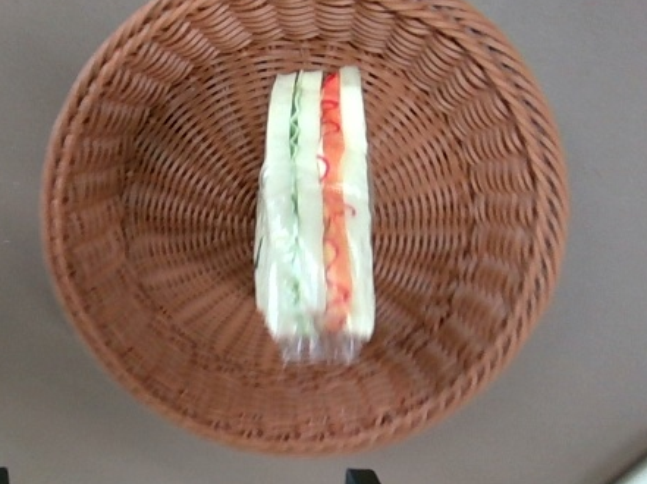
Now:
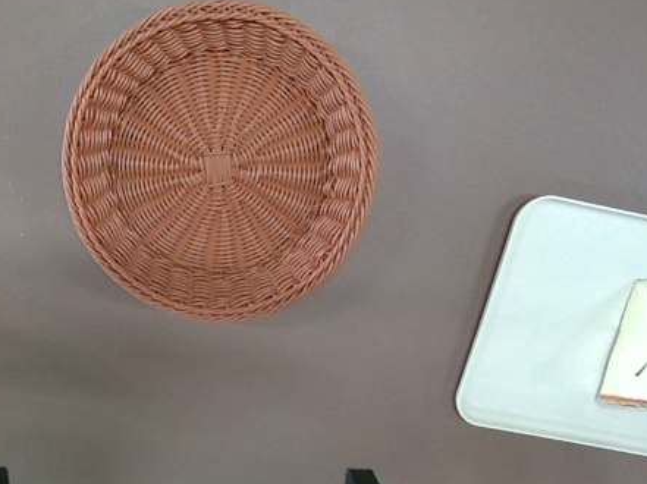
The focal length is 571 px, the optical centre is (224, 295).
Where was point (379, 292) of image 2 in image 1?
[431, 460]
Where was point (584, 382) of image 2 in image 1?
out of view
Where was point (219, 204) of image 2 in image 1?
hidden
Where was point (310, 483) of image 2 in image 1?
out of view
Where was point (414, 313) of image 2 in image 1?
out of view
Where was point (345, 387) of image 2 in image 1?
out of view
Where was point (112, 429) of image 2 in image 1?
[20, 475]
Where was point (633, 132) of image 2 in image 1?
out of view
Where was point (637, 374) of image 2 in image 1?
out of view
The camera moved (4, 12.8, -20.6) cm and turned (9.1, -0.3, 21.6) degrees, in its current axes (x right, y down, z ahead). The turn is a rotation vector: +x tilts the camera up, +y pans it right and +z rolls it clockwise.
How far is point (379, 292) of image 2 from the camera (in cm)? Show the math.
Match in image 1: (431, 460)
Lens distortion: small
With the camera's turn undone = (431, 460) rotated by (-9.1, 0.3, -21.6) degrees = (511, 466)
Disparity in y = 466 − 292 = 174 px
Pixels from centre = 466 − 295 = 171 px
Depth = (focal length × move down − pixels from centre × move ahead) ÷ disparity = (571 × 12.8 − 171 × (-20.6)) ÷ 174 = (7308.8 − (-3522.6)) ÷ 174 = 10831.4 ÷ 174 = 62.2 cm
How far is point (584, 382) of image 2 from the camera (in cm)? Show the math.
Match in image 1: out of view, so can't triangulate
Depth by eye ≈ 64.4 cm
